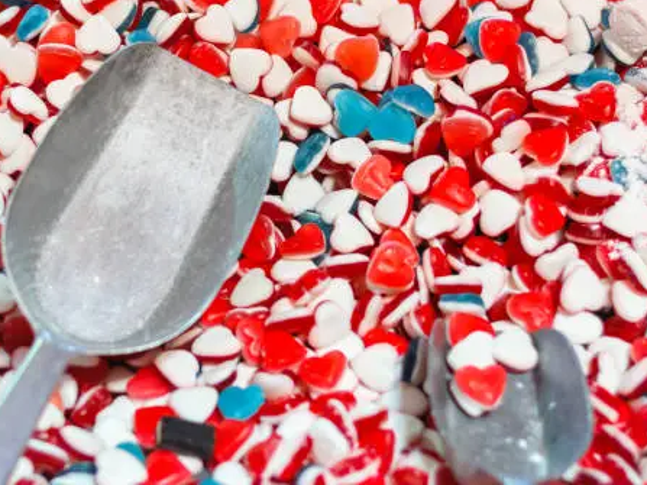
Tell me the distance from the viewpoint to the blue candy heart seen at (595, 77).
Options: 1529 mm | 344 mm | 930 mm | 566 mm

566 mm

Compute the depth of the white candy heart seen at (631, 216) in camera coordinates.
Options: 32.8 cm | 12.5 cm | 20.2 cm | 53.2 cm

53.2 cm

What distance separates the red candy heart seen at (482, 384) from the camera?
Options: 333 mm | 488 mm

488 mm

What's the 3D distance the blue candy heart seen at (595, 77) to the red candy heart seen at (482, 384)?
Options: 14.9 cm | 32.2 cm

14.9 cm

